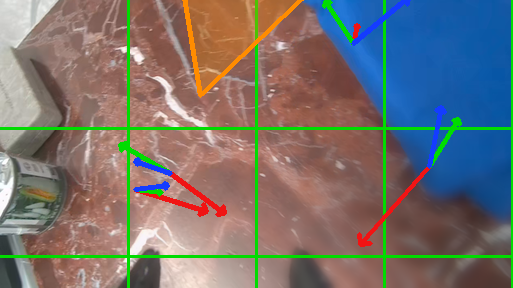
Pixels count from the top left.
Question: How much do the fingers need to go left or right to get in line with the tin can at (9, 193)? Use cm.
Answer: left: 20.1 centimeters

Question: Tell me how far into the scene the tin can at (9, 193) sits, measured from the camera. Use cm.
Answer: 26.2 centimeters

